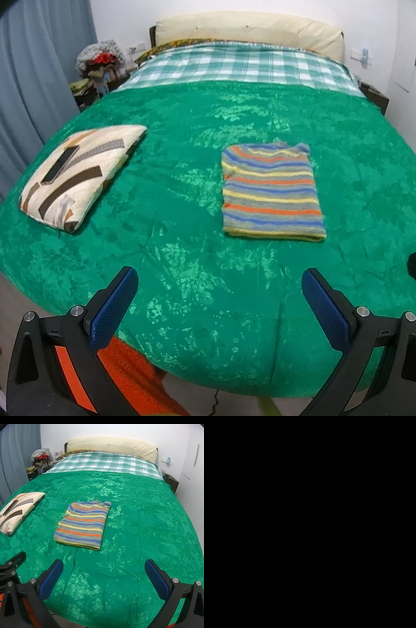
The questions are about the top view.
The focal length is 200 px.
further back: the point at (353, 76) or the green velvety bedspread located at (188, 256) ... The point at (353, 76)
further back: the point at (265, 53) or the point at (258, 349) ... The point at (265, 53)
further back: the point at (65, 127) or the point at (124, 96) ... The point at (124, 96)
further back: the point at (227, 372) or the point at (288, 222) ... The point at (288, 222)
